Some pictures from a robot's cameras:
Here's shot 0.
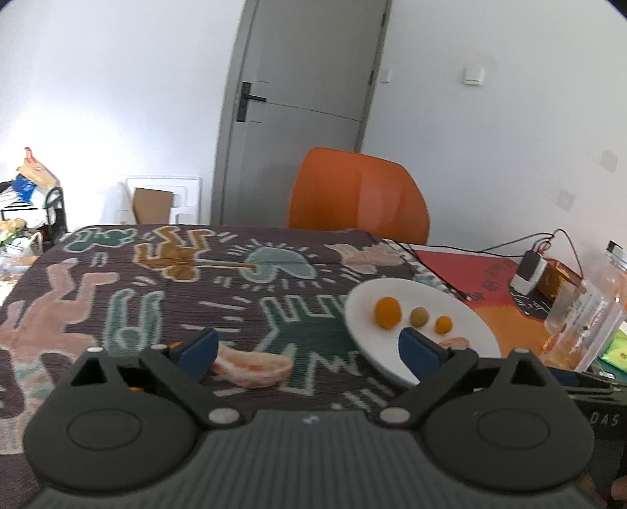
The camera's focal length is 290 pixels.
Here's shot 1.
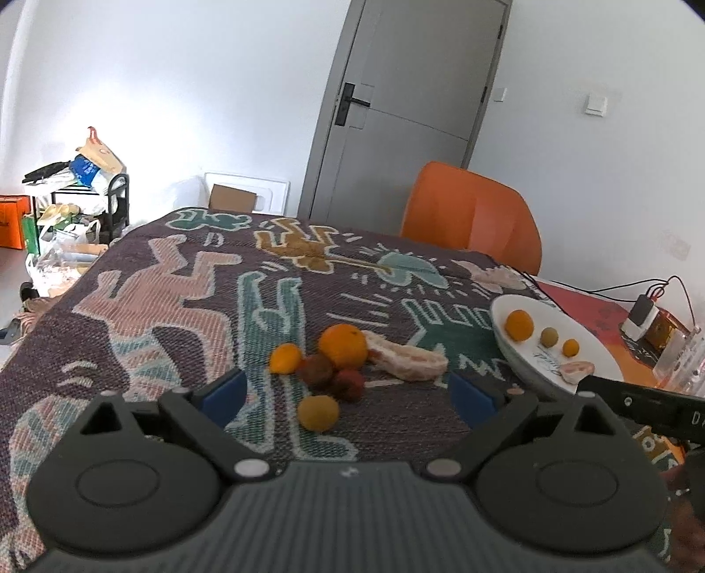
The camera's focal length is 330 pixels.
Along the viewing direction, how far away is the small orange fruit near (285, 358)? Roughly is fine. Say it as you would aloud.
two hundred thirty-nine millimetres
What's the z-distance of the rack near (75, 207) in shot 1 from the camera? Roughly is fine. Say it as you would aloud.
one thousand two hundred sixty-three millimetres
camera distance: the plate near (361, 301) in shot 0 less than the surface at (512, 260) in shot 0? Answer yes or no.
yes
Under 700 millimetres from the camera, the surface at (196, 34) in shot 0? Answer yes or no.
no
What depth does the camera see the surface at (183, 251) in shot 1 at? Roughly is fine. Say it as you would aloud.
three hundred sixty-nine millimetres
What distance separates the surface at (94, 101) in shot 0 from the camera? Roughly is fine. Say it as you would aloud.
one thousand one hundred nineteen millimetres
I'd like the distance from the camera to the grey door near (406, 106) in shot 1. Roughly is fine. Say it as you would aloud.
one thousand five hundred fifteen millimetres
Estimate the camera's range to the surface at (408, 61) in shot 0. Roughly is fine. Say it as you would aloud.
one thousand two hundred forty-six millimetres
